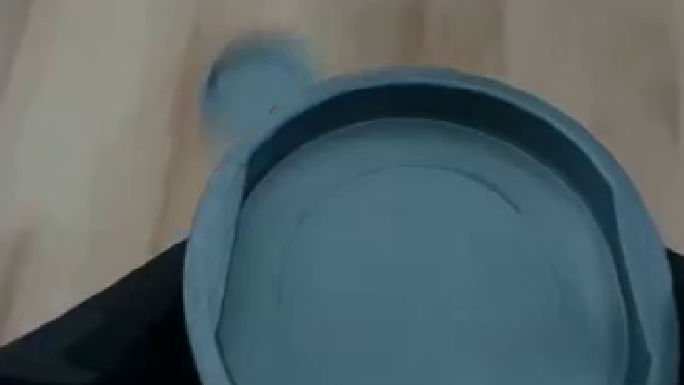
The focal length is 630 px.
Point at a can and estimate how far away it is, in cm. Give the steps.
Pixel: (428, 307)
Edge pixels: (184, 265), (667, 265)
Apparent span = 667 − 184 = 483 px
Physical span ≈ 6.5 cm
Depth = focal length × physical span / apparent span = 630 × 6.5 / 483 = 8.5 cm
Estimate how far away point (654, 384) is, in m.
0.08
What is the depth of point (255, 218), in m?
0.09
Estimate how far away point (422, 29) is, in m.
0.36
